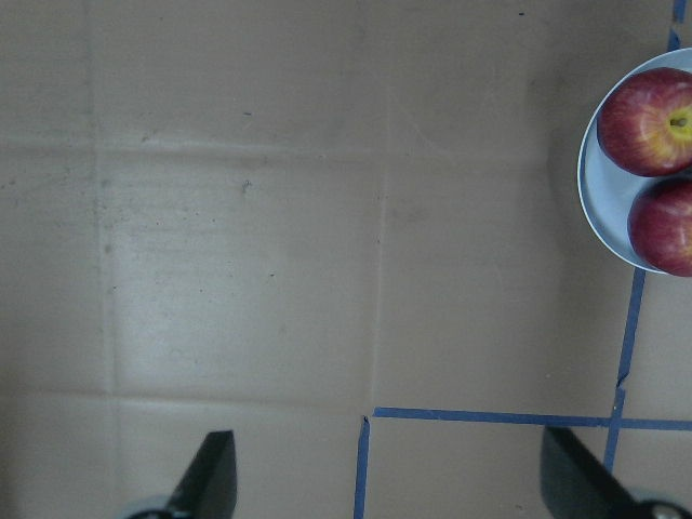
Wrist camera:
| the apple at pixel (x=644, y=118) distance (gripper tips) | 0.320m |
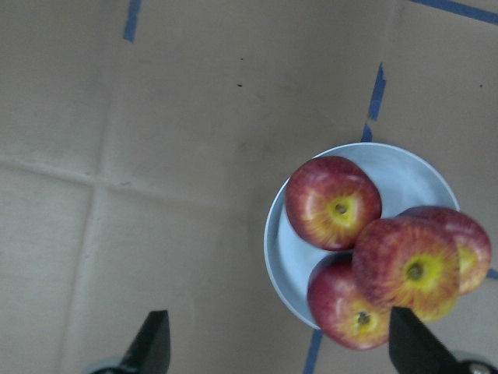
| the apple at pixel (x=332, y=199) distance (gripper tips) | 0.131m |
